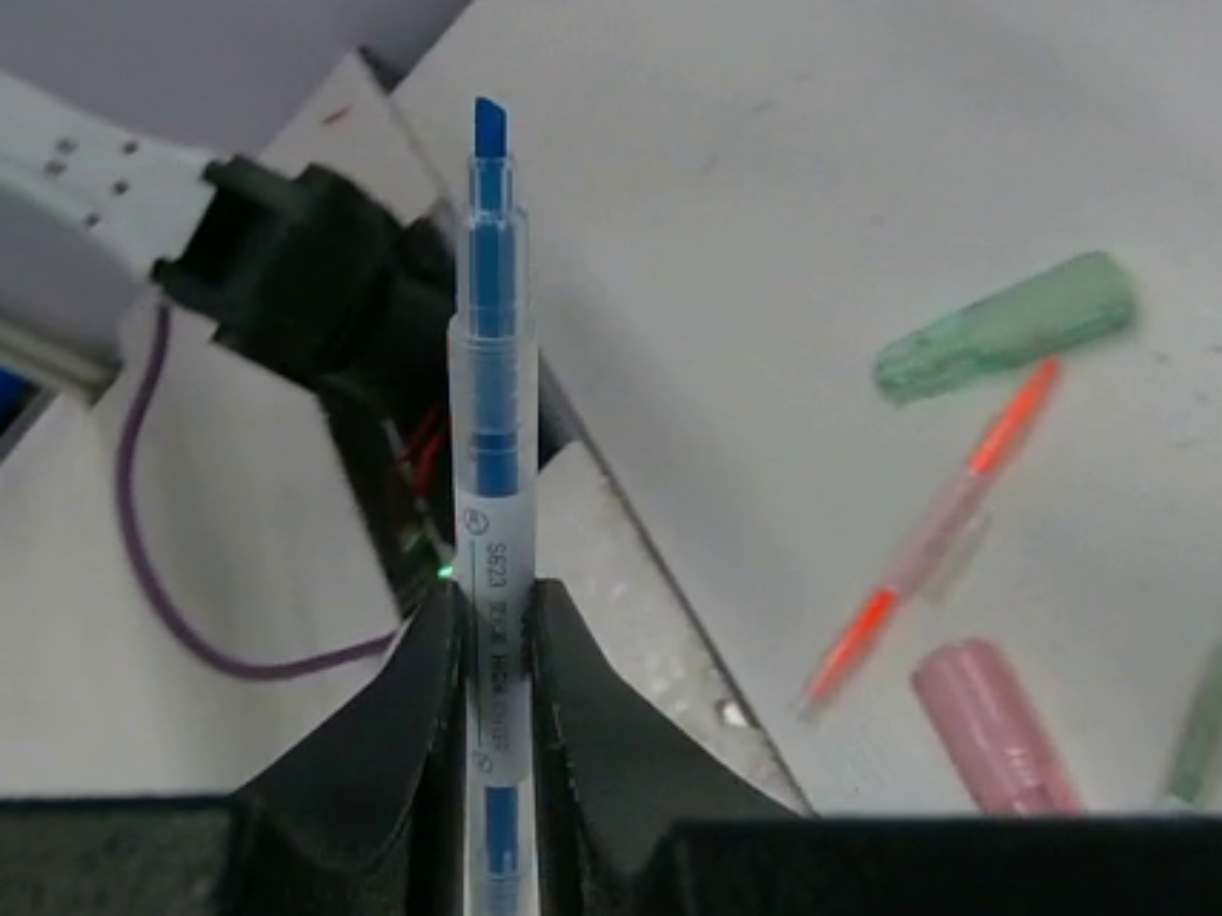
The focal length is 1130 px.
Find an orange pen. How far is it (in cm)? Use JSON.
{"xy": [928, 542], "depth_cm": 37.0}
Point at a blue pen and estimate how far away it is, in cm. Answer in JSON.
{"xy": [487, 336], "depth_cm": 12.2}
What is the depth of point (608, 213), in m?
0.540
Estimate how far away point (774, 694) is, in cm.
38.9
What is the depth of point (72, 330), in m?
0.809
